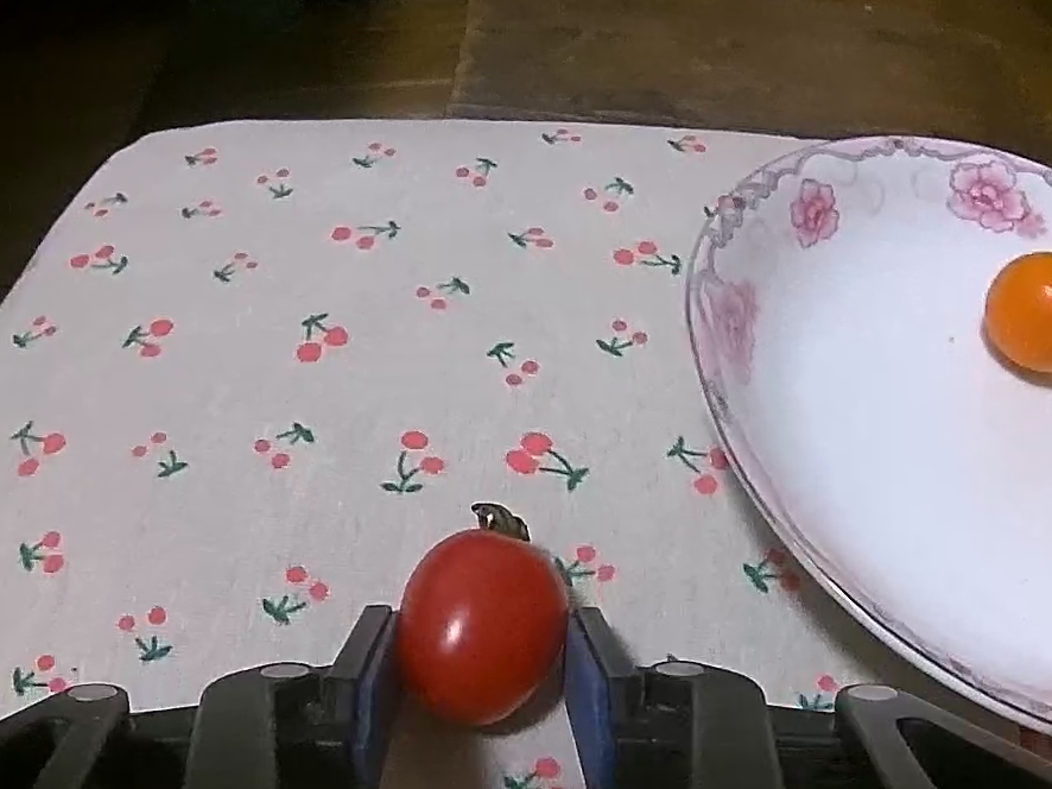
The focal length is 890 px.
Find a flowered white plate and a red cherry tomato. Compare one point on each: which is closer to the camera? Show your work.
Flowered white plate: pixel (777, 294), depth ≈ 21.4 cm
Red cherry tomato: pixel (483, 626), depth ≈ 14.0 cm
Compare the depths: 14.0 < 21.4
Answer: red cherry tomato
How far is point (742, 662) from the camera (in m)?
0.170
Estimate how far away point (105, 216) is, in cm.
25.8
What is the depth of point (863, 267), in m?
0.228
